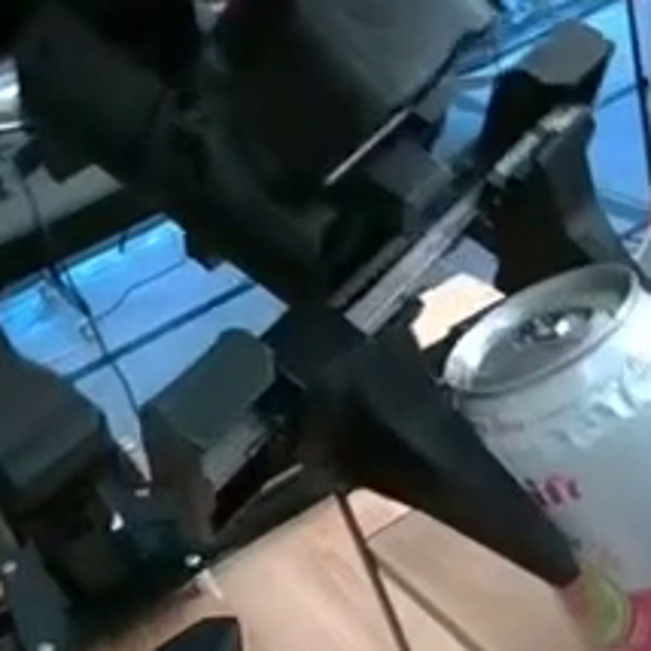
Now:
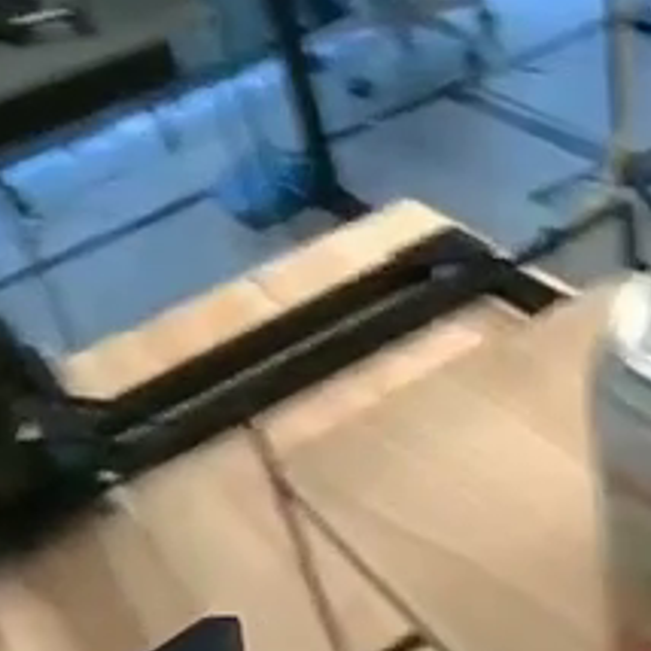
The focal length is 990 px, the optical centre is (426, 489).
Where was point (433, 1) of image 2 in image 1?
[461, 81]
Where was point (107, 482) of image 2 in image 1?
[195, 566]
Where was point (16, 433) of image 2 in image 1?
[110, 521]
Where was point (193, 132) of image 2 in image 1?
hidden
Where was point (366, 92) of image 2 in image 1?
hidden
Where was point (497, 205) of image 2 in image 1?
hidden
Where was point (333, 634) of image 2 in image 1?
out of view
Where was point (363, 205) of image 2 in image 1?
hidden
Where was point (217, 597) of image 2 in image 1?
out of view
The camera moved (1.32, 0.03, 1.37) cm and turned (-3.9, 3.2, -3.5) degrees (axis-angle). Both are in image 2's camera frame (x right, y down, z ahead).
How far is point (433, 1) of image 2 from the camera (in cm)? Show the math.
In image 1: (461, 81)
Lens distortion: small
With the camera's turn undone = (461, 81) rotated by (3.9, -3.2, 3.5) degrees = (434, 2)
Parallax in x = 434 - 433 = 1 px, too small to triangulate
Depth by eye: about 332.8 cm
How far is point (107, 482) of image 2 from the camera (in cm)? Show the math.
In image 1: (195, 566)
Lens distortion: small
With the camera's turn undone = (195, 566) rotated by (3.9, -3.2, 3.5) degrees = (134, 483)
Parallax in x = 134 - 107 = 27 px
Pixels from centre = 134 - 426 = -292 px
Depth = (focal length * move right - pixels from centre * move ahead) / parallax = (990 * 1.32 - (-292) * 1.37) / 27 = (1306.8 - (-400.04)) / 27 = 1706.84 / 27 = 63.2 cm
